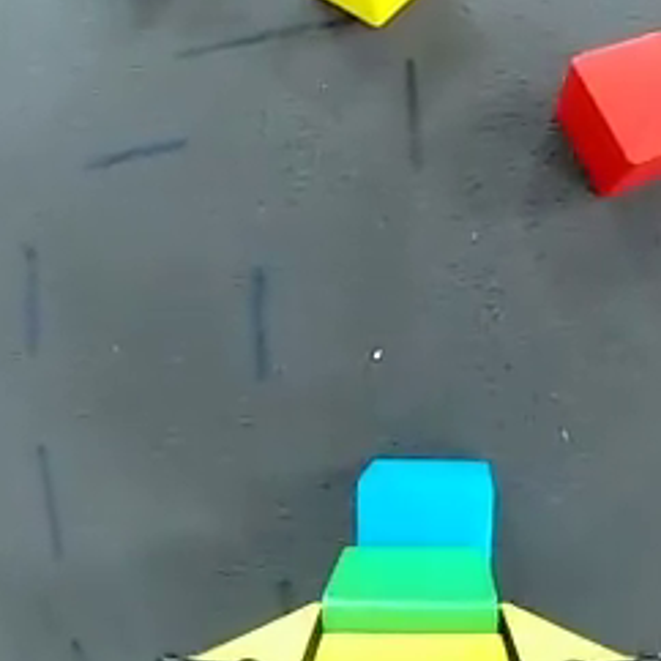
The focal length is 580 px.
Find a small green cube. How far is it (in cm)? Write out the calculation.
Position in the image: (386, 588)
Endpoints: (326, 589), (495, 589)
Size in the image = 495 - 326 = 169 px
Physical size ≈ 3.1 cm
Distance = focal length × physical size / size in the image = 580 × 3.1 / 169 = 10.6 cm
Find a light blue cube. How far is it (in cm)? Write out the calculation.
Position in the image: (416, 503)
Endpoints: (356, 508), (493, 508)
Size in the image = 493 - 356 = 137 px
Physical size ≈ 3.0 cm
Distance = focal length × physical size / size in the image = 580 × 3.0 / 137 = 12.7 cm
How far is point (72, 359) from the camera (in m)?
0.16
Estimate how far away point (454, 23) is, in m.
0.14
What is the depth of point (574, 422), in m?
0.15
